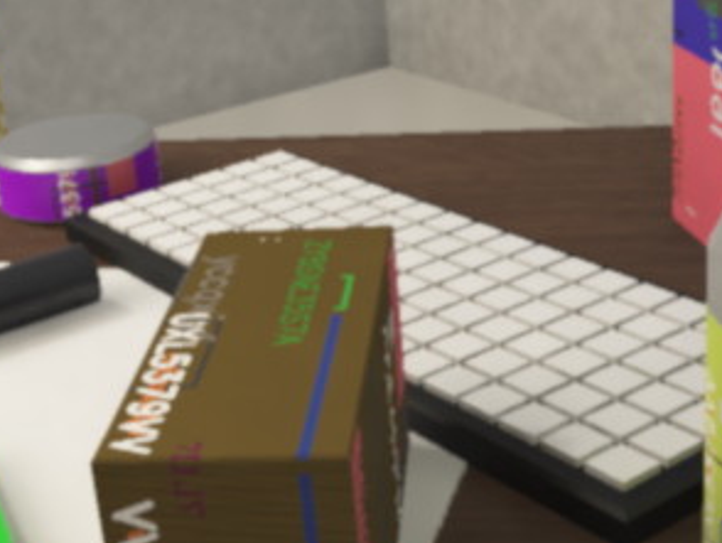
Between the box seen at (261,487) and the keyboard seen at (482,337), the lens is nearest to the box.
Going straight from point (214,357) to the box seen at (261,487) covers six centimetres.
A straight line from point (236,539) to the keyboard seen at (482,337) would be twenty-one centimetres long.
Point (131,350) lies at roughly fifty-seven centimetres from the camera.
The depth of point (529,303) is fifty-five centimetres.
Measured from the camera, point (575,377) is forty-nine centimetres away.
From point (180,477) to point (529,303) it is twenty-four centimetres.
